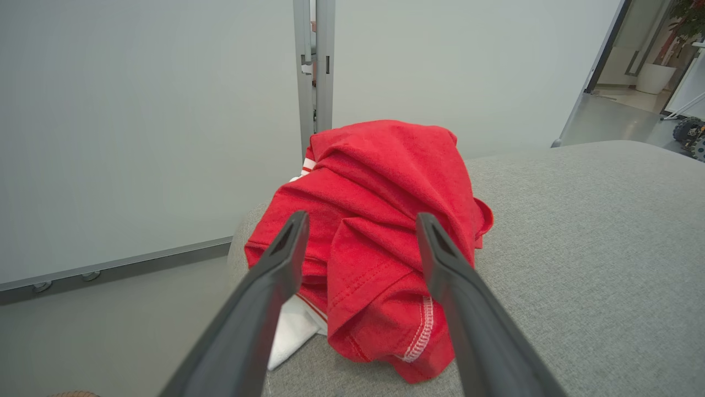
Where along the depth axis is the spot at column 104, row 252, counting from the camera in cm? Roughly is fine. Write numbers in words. sixty centimetres
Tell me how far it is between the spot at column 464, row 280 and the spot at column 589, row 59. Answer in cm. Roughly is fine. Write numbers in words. one hundred twenty-one centimetres
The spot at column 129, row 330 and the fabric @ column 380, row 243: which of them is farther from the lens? the spot at column 129, row 330
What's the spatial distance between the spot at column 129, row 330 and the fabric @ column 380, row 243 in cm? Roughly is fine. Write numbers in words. sixty-five centimetres
